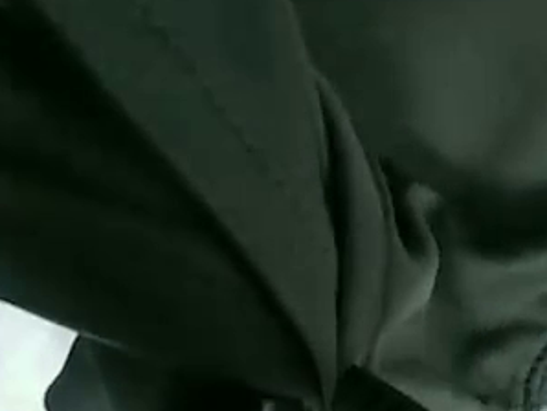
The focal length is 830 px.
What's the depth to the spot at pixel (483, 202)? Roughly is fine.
Close to 17 cm.
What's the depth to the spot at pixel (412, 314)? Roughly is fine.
Close to 17 cm.
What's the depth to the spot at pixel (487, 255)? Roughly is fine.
Close to 17 cm.
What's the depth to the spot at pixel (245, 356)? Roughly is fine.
Close to 14 cm.
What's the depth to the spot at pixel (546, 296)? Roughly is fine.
Close to 18 cm.
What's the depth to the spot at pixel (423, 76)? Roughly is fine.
Close to 17 cm.
